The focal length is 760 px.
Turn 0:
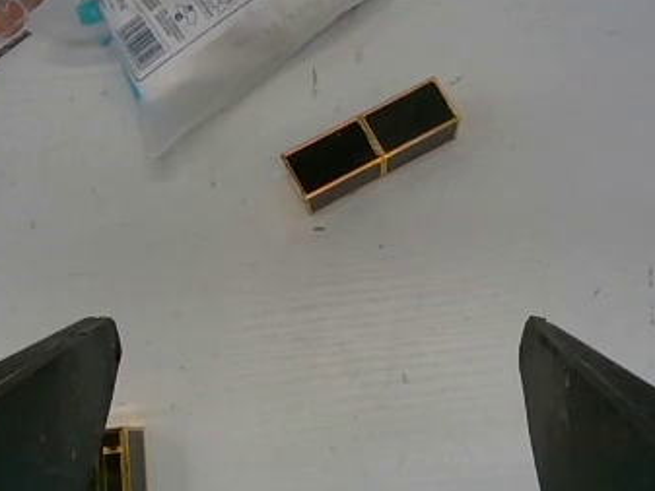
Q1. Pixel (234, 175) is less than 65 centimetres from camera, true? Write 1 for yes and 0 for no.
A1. 1

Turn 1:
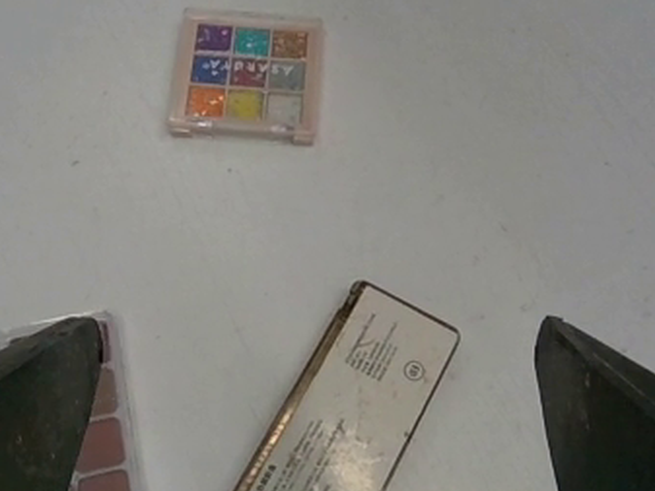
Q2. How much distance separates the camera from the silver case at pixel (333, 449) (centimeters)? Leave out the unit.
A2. 30.1

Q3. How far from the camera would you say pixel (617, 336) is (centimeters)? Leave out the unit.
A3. 33.9

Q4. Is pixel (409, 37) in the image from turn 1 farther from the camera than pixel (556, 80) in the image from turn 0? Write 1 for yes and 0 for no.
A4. 1

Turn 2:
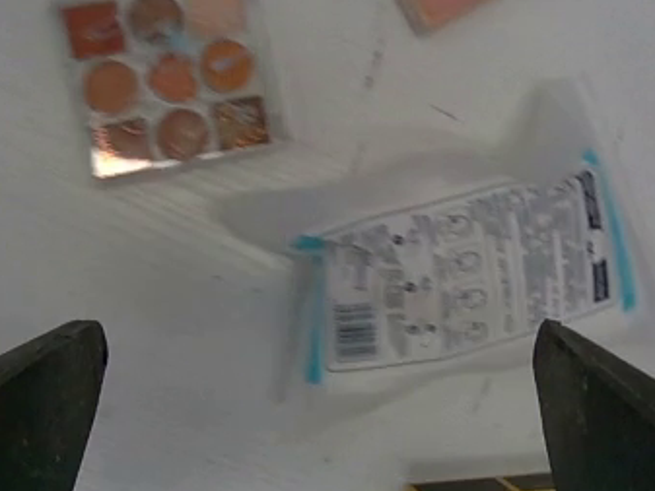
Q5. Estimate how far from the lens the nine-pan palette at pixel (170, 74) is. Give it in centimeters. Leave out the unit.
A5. 26.9

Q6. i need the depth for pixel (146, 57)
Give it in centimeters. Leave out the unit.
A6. 26.9

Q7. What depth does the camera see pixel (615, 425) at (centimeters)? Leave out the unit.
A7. 10.5

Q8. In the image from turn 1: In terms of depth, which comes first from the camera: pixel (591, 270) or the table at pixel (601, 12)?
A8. pixel (591, 270)

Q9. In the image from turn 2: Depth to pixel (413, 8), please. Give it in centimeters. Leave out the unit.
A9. 28.7

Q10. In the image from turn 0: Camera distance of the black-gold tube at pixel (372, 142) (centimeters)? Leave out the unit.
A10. 31.5

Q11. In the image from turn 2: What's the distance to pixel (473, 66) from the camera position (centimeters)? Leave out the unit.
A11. 29.5

